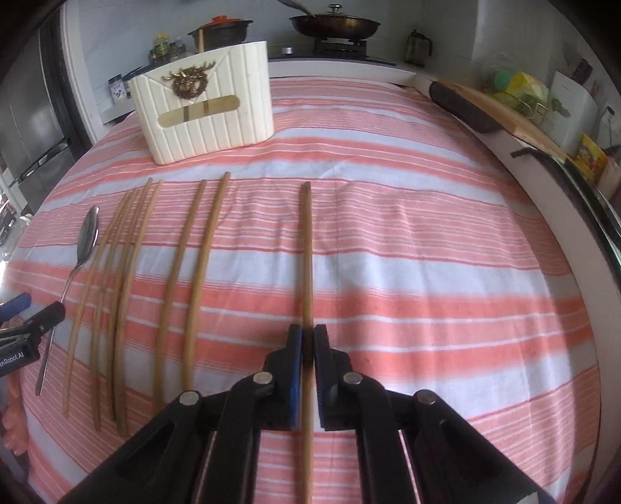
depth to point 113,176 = 24.0 cm
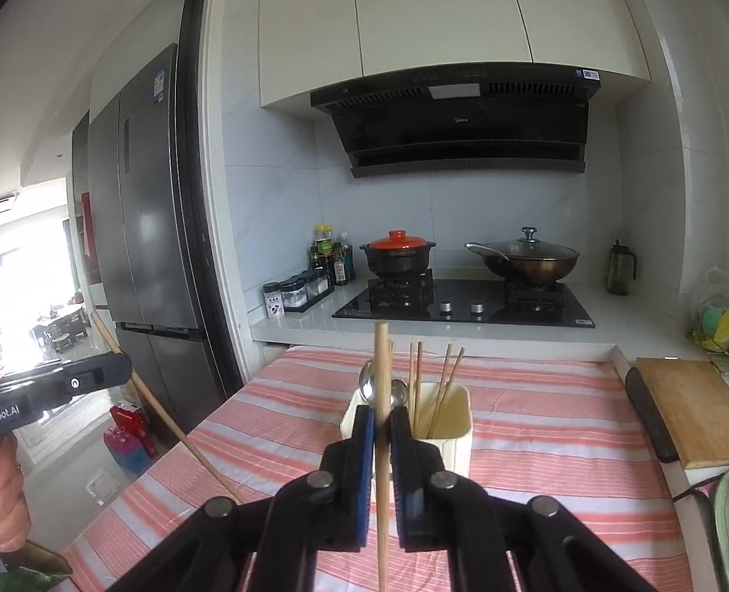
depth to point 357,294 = 119.3 cm
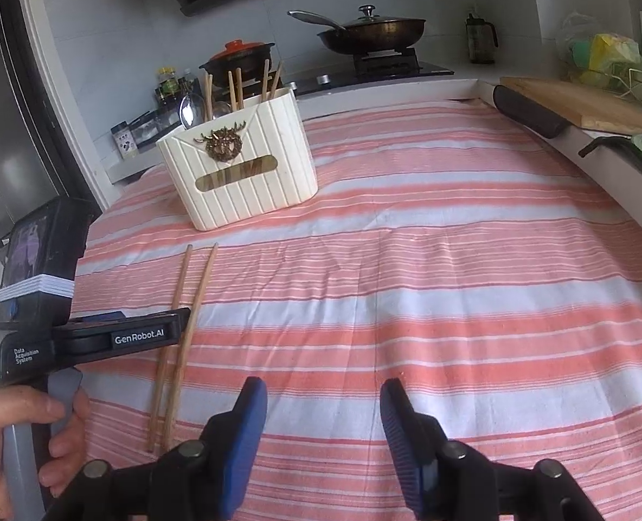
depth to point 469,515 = 4.8 cm
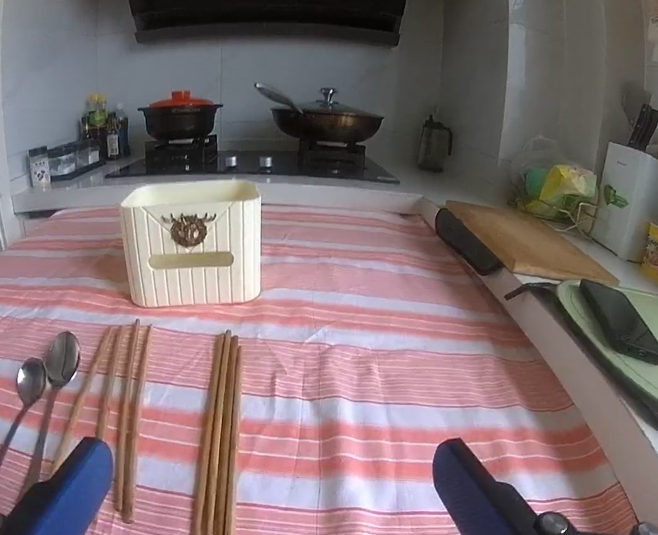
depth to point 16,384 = 27.3 cm
